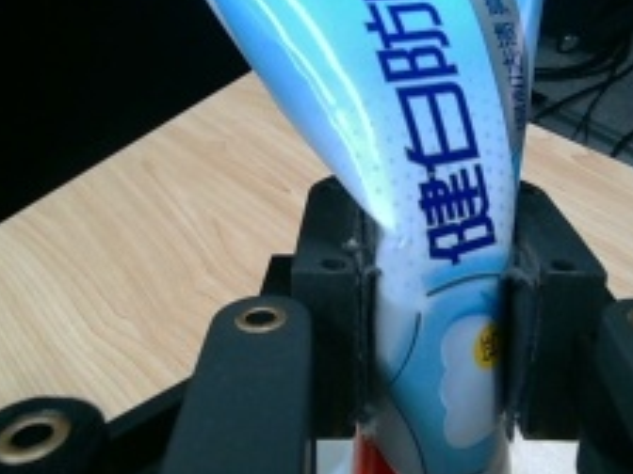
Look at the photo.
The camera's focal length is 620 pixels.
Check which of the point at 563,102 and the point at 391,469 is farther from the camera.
The point at 563,102
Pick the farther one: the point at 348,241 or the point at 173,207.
The point at 173,207
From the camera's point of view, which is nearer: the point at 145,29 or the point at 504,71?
The point at 504,71
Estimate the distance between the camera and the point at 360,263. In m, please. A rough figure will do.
0.08 m
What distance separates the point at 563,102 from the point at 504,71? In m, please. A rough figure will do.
1.54 m
